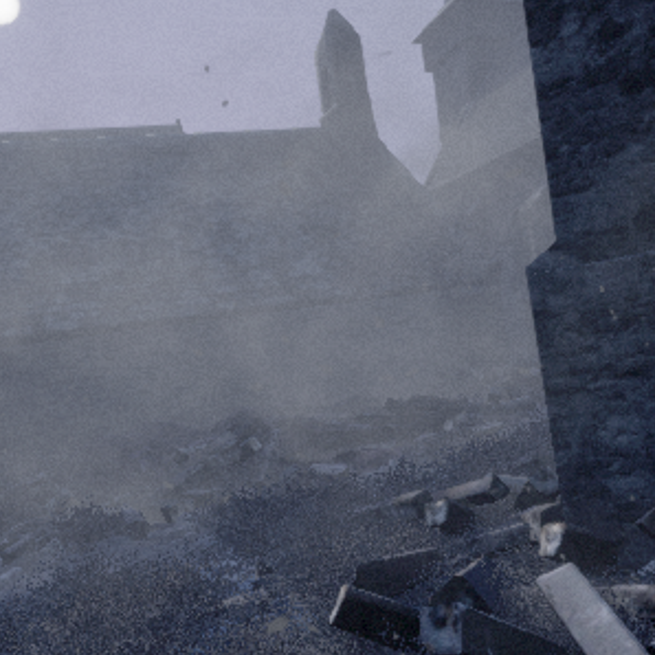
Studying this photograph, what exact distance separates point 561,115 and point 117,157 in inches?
788

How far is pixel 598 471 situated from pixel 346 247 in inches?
623

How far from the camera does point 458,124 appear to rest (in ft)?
103

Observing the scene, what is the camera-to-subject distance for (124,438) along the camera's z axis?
1179 cm

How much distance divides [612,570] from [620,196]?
2.30 metres

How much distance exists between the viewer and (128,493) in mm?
9607

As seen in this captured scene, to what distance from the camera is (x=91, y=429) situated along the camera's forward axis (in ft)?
53.2

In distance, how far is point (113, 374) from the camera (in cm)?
1644

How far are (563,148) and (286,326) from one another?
45.0ft

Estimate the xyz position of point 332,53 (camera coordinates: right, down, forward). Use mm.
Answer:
(208, -9365, 24672)

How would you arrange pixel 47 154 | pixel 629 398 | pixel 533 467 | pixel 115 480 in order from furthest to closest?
pixel 47 154 → pixel 115 480 → pixel 533 467 → pixel 629 398

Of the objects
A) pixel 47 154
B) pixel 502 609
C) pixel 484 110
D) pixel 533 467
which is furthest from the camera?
pixel 484 110

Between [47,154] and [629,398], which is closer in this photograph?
[629,398]

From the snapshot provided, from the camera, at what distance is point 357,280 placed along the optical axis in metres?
18.2

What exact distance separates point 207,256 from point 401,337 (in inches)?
219

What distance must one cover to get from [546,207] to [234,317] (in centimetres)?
1124

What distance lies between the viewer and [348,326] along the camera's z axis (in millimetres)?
18309

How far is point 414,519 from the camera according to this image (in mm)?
5665

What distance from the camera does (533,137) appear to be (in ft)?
76.5

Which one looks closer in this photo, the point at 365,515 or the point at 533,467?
the point at 365,515

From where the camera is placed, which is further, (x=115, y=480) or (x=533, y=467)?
(x=115, y=480)

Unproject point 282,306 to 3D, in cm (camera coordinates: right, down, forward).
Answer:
(-111, -49, 1761)

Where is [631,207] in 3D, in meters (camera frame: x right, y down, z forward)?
(1.80, -0.70, 4.16)
